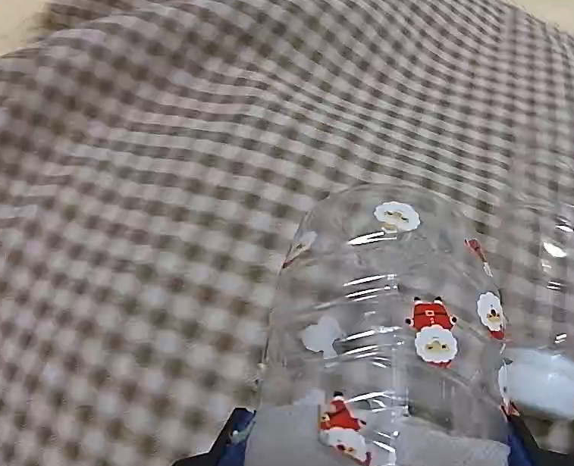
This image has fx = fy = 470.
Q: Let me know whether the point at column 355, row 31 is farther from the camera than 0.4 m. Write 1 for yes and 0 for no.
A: 0
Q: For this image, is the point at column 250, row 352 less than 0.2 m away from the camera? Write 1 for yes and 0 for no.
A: 1
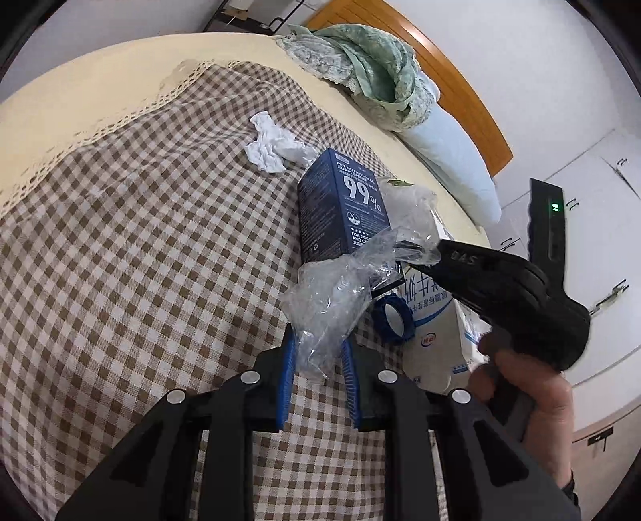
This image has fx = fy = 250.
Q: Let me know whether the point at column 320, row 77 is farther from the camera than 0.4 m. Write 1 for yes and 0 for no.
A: 1
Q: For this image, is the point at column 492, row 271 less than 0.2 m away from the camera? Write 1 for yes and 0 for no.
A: 1
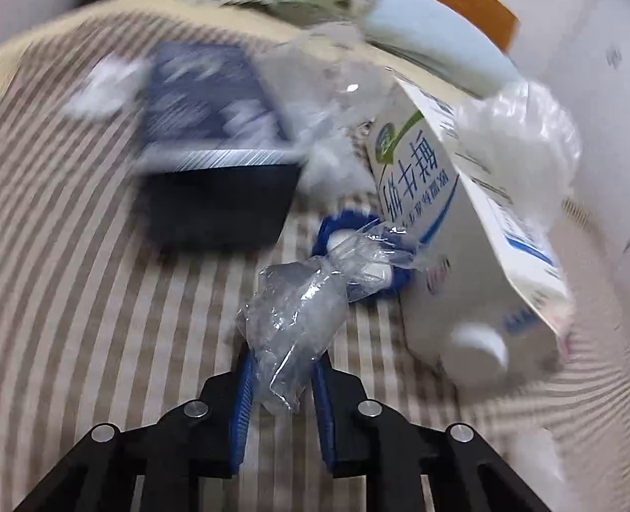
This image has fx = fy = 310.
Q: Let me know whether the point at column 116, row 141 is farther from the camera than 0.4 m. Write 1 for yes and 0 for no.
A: 0
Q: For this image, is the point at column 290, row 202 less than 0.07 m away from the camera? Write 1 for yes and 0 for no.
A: 0
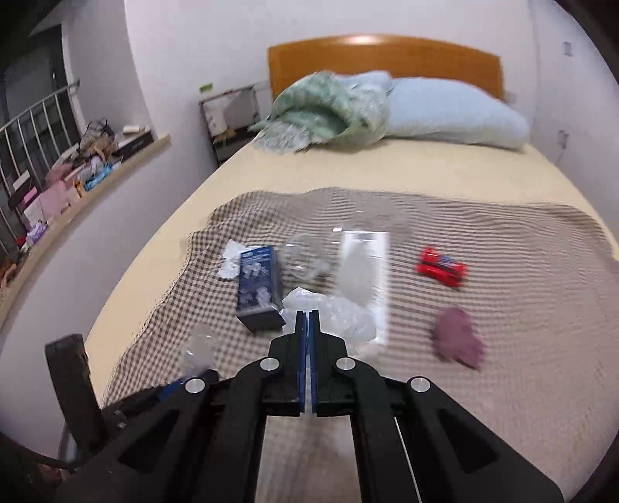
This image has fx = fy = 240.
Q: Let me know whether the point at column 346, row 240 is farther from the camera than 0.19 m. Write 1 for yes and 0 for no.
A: 1
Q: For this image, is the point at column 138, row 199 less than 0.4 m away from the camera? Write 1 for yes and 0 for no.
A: 0
